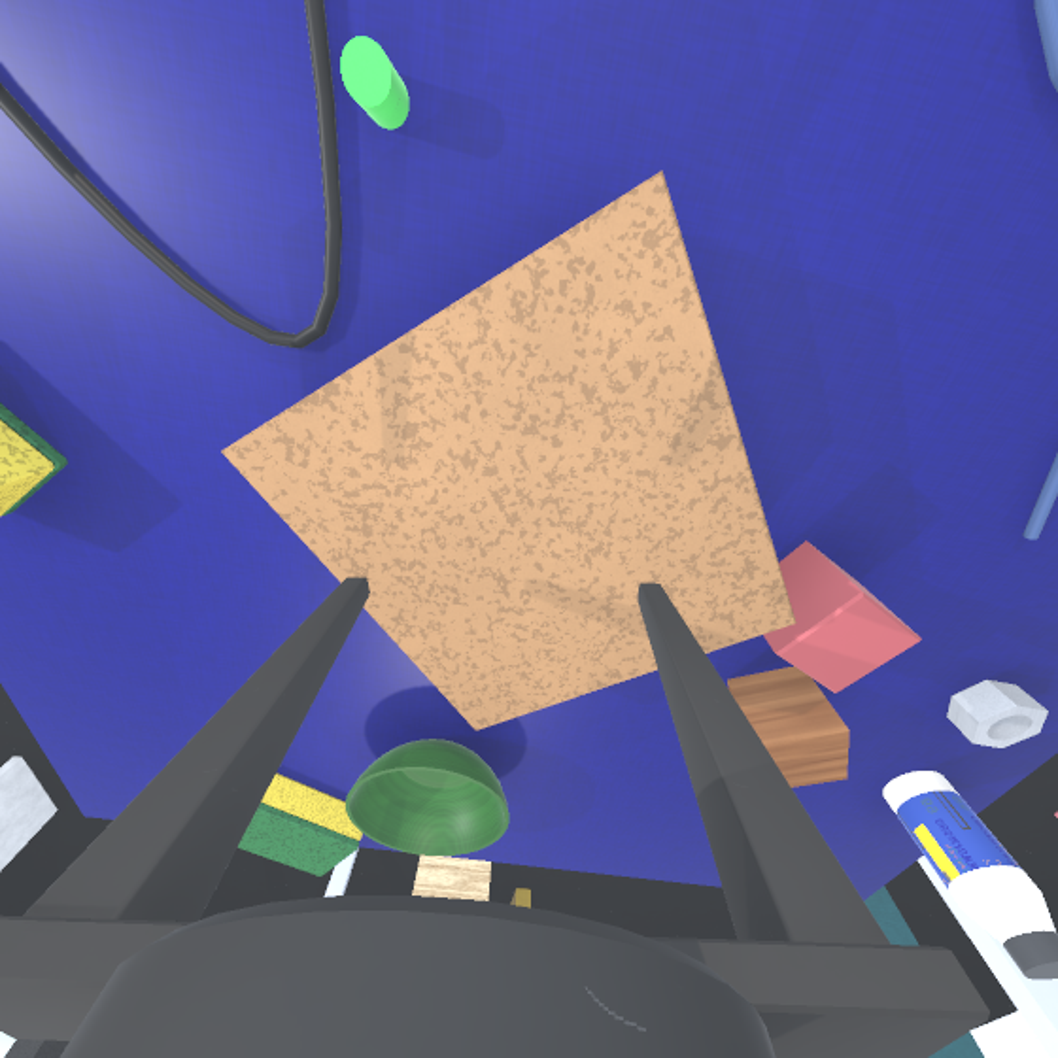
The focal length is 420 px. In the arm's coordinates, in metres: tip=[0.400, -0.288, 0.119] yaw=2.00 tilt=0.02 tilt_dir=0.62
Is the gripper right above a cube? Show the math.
Cube: at (794, 724)
Going straight down, the gripper lands at: (508, 540)
Offset right in the picture ≈ 0.163 m
Offset up in the picture ≈ -0.135 m
Picture right, in the arm's axes = (cos(yaw), sin(yaw)) = (cos(2.00), sin(2.00)) = (-0.416, 0.909)
Picture up, in the arm's axes = (-sin(yaw), cos(yaw)) = (-0.909, -0.416)
Move = offset right × picture right + offset up × picture up = 0.163 × (-0.416, 0.909) + (-0.135) × (-0.909, -0.416) = (0.055, 0.204) m
Target = tip + move = (0.400, -0.288) + (0.055, 0.204) = (0.455, -0.084) m
Length of the move = √(0.055² + 0.204²) = 0.211 m
Lined up (within 0.02 m)? 0.211 ≥ 0.02, so no
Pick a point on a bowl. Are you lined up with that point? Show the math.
Bowl: at (429, 800)
Going straight down, the gripper lands at: (508, 540)
Offset right in the picture ≈ -0.071 m
Offset up in the picture ≈ -0.278 m
Picture right, in the arm's axes = (cos(yaw), sin(yaw)) = (cos(2.00), sin(2.00)) = (-0.416, 0.909)
Picture up, in the arm's axes = (-sin(yaw), cos(yaw)) = (-0.909, -0.416)
Move = offset right × picture right + offset up × picture up = -0.071 × (-0.416, 0.909) + (-0.278) × (-0.909, -0.416) = (0.282, 0.051) m
Target = tip + move = (0.400, -0.288) + (0.282, 0.051) = (0.682, -0.237) m
Length of the move = √(0.282² + 0.051²) = 0.287 m
Lined up (within 0.02 m)? 0.287 ≥ 0.02, so no
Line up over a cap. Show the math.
Cap: at (375, 82)
Going straight down, the gripper lands at: (508, 540)
Offset right in the picture ≈ -0.042 m
Offset up in the picture ≈ 0.138 m
Picture right, in the arm's axes = (cos(yaw), sin(yaw)) = (cos(2.00), sin(2.00)) = (-0.416, 0.909)
Picture up, in the arm's axes = (-sin(yaw), cos(yaw)) = (-0.909, -0.416)
Move = offset right × picture right + offset up × picture up = -0.042 × (-0.416, 0.909) + 0.138 × (-0.909, -0.416) = (-0.108, -0.096) m
Target = tip + move = (0.400, -0.288) + (-0.108, -0.096) = (0.292, -0.384) m
Length of the move = √((-0.108)² + (-0.096)²) = 0.144 m
Lined up to begin with (within 0.02 m)? 0.144 ≥ 0.02, so no
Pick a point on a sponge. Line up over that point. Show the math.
Sponge: at (301, 828)
Going straight down, the gripper lands at: (508, 540)
Offset right in the picture ≈ -0.169 m
Offset up in the picture ≈ -0.288 m
Picture right, in the arm's axes = (cos(yaw), sin(yaw)) = (cos(2.00), sin(2.00)) = (-0.416, 0.909)
Picture up, in the arm's axes = (-sin(yaw), cos(yaw)) = (-0.909, -0.416)
Move = offset right × picture right + offset up × picture up = -0.169 × (-0.416, 0.909) + (-0.288) × (-0.909, -0.416) = (0.332, -0.034) m
Target = tip + move = (0.400, -0.288) + (0.332, -0.034) = (0.732, -0.322) m
Length of the move = √(0.332² + (-0.034)²) = 0.334 m
Lined up to begin with (within 0.02 m)? 0.334 ≥ 0.02, so no
